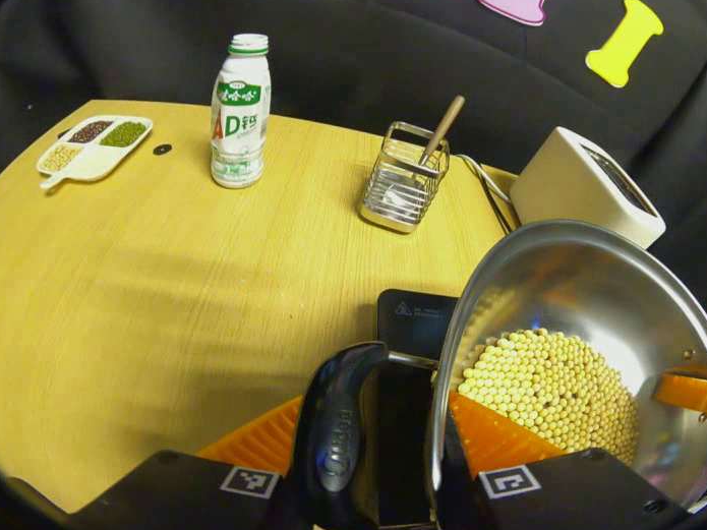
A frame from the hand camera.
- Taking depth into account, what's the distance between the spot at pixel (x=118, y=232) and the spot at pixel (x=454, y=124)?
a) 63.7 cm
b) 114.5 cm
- a
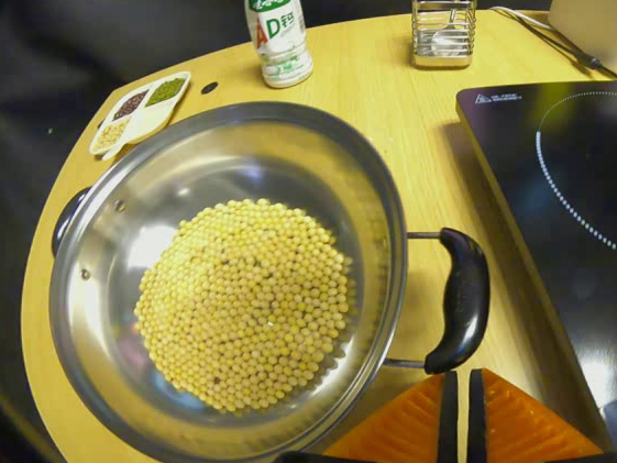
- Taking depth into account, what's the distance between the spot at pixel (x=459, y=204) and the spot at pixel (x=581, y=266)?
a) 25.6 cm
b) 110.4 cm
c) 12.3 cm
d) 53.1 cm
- c
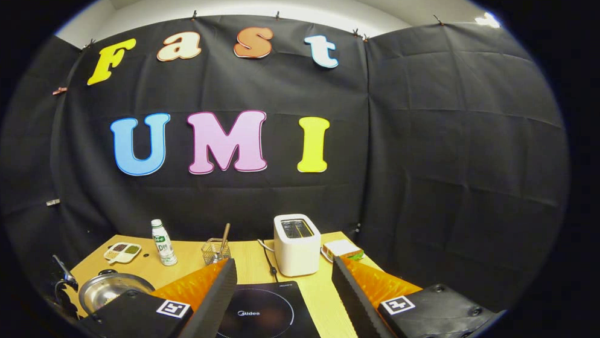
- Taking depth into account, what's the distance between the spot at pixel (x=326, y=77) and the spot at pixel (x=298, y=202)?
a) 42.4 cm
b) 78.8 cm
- b
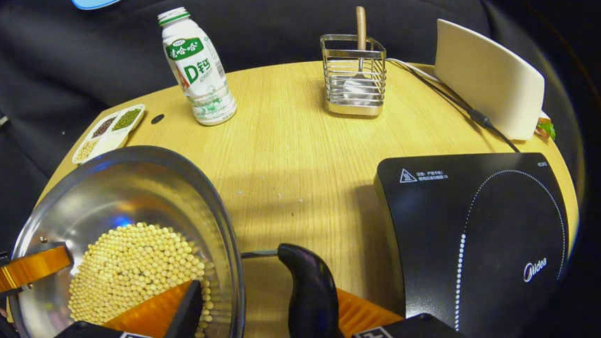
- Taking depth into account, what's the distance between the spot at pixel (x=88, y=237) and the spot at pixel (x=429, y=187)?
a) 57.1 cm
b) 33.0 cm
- b
